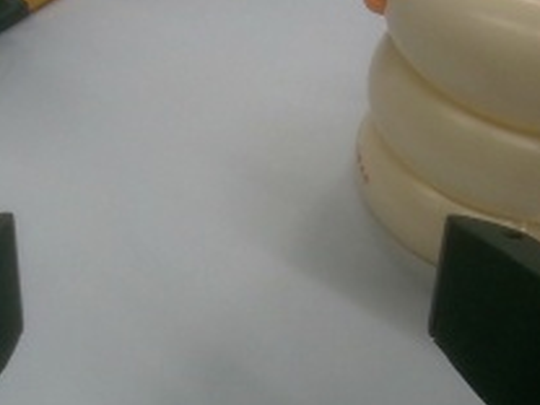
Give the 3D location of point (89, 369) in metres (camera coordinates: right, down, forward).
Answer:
(-0.060, 0.056, 0.180)

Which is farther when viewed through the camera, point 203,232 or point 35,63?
point 35,63

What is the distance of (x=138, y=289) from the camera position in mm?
201

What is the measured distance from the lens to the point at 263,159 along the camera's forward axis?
24.7 cm

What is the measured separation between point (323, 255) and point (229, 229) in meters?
0.037

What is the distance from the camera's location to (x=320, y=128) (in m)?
0.261

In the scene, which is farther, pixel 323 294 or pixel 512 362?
pixel 323 294

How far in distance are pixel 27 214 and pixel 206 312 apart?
89 millimetres

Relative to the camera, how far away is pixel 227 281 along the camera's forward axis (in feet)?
0.675

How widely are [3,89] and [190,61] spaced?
9.9cm

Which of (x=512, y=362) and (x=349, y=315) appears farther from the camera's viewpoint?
(x=349, y=315)

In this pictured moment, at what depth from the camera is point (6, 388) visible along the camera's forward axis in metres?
0.174

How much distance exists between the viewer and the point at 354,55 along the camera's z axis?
0.979ft

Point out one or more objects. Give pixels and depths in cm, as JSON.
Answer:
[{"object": "holder", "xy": [533, 99], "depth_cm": 14.9}]

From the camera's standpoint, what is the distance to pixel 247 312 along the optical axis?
0.649 feet

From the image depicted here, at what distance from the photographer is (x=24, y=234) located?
21.5 centimetres

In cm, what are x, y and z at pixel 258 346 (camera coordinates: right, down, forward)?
(-0.5, 4.8, 19.0)

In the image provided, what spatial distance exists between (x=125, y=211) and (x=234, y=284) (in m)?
0.056
